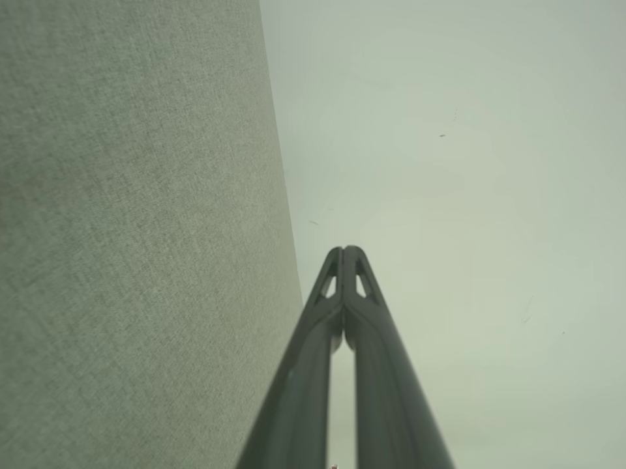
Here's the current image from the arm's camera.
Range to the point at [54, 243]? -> roughly 14.1 cm
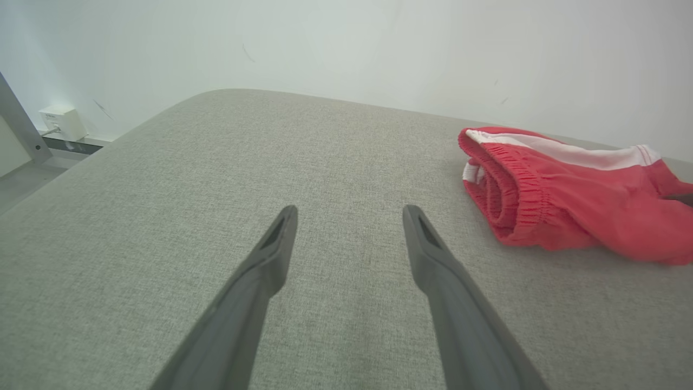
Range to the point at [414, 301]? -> roughly 17.3 cm
